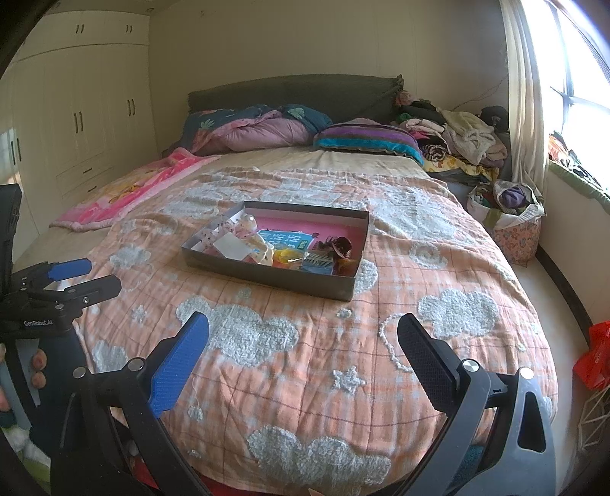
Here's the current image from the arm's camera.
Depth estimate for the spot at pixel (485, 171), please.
I'd estimate 128.1 cm.
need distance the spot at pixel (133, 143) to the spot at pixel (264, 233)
Looks like 275.8 cm.
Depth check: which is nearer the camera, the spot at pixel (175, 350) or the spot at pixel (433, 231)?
Should be the spot at pixel (175, 350).
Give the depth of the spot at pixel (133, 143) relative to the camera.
The depth is 201.7 cm.
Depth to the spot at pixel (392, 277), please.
Approximately 34.6 cm.
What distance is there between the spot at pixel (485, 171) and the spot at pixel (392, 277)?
Looks like 166.9 cm.
